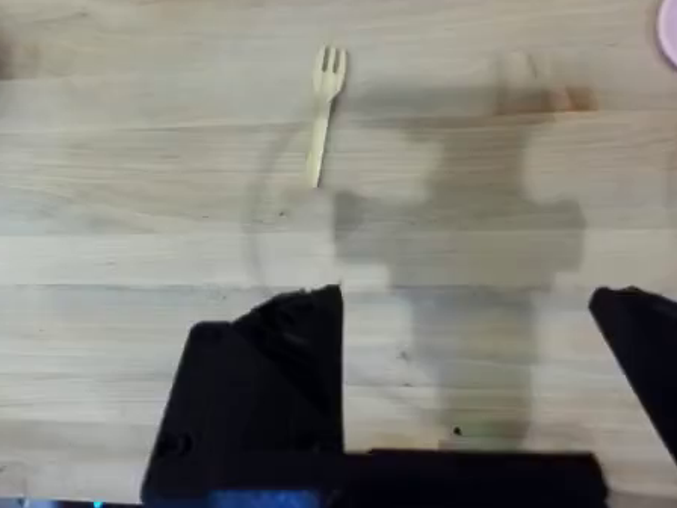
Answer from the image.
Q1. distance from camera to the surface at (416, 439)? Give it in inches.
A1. 19.1

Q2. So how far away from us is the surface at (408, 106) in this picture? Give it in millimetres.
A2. 438

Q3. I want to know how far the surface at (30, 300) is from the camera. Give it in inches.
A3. 20.2

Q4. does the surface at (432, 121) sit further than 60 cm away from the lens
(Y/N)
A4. N

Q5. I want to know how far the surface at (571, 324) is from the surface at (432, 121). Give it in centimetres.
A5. 20.0

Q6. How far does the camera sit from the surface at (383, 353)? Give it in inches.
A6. 18.7

